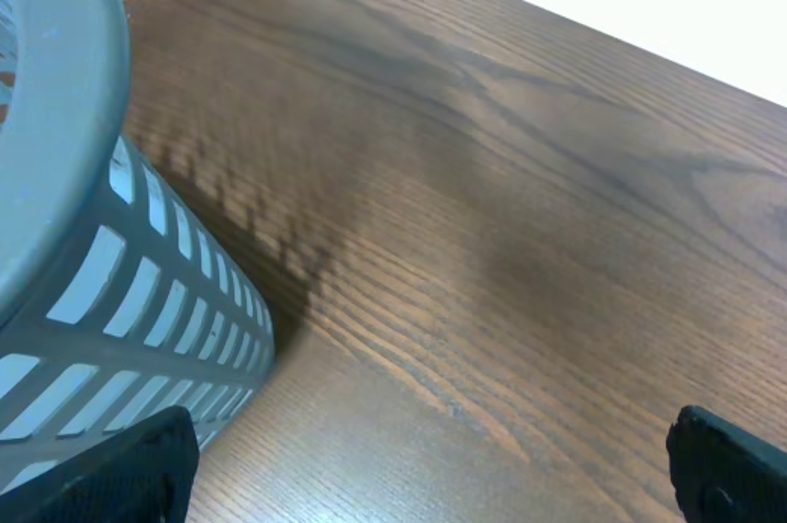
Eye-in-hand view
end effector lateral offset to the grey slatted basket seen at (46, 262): 3 inches left
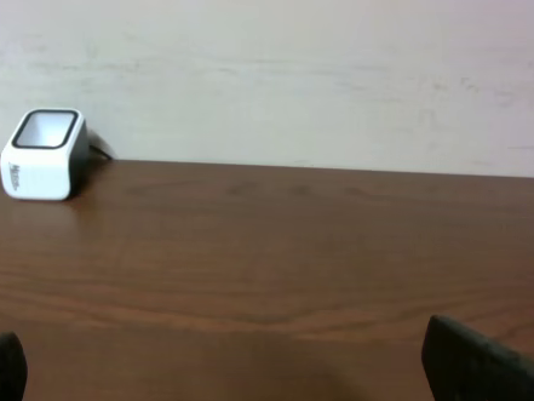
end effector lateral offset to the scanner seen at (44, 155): 8 inches left
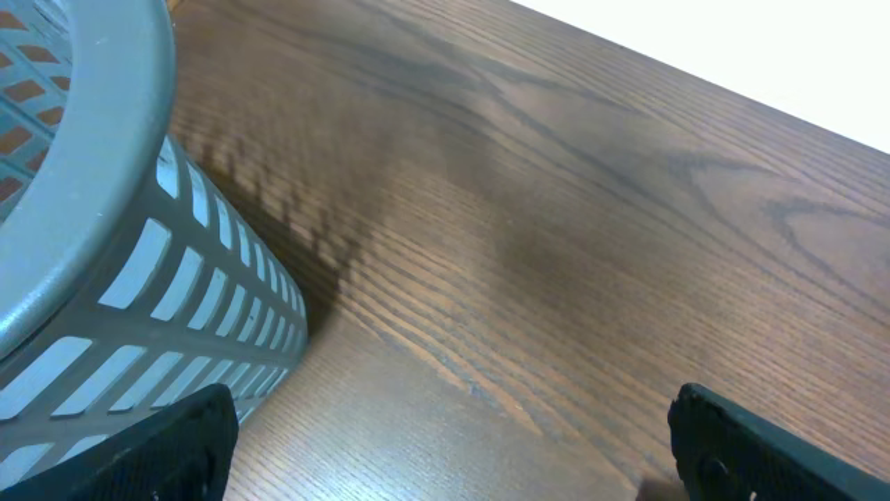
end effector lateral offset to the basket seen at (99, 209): 3 inches left
